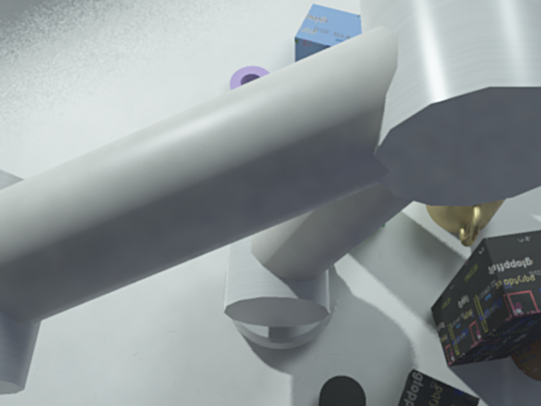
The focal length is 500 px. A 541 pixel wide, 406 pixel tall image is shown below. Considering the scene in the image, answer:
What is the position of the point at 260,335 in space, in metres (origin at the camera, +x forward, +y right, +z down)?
(0.546, -0.010, 0.145)

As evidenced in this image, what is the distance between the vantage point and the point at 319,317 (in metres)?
0.494

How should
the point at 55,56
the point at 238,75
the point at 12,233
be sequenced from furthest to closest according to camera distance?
the point at 55,56 → the point at 238,75 → the point at 12,233

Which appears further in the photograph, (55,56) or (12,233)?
(55,56)

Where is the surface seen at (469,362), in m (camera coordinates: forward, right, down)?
(0.546, 0.219, 0.176)

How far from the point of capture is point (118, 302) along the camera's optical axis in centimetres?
61.1

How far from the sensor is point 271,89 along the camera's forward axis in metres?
0.249

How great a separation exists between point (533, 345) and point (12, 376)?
18.25 inches

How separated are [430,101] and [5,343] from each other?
246 millimetres

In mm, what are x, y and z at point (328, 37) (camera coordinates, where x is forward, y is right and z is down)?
(713, 83, -236)

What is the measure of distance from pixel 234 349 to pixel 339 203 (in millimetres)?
304

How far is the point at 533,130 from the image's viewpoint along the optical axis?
224 millimetres

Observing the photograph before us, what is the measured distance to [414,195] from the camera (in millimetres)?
279

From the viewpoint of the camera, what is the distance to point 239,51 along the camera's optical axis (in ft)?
2.629

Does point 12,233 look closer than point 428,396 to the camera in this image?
Yes

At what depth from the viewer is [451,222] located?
24.11 inches

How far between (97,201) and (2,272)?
0.062 metres

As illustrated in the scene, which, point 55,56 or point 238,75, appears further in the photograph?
point 55,56

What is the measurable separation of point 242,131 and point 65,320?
0.463 meters

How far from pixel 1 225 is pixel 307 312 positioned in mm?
297

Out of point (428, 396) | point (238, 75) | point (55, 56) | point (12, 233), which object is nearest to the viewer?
point (12, 233)

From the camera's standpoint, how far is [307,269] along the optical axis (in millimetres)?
427

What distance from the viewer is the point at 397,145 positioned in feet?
0.778
